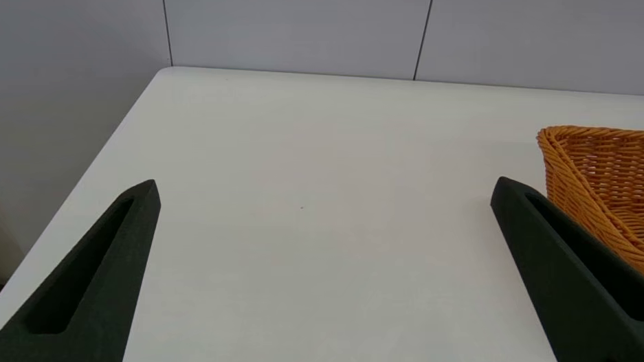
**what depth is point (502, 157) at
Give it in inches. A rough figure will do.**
23

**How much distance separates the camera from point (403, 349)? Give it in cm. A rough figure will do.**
33

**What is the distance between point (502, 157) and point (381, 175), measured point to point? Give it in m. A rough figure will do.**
0.17

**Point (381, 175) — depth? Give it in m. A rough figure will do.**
0.52

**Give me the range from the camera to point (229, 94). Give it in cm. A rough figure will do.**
64

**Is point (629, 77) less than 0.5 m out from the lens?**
No.

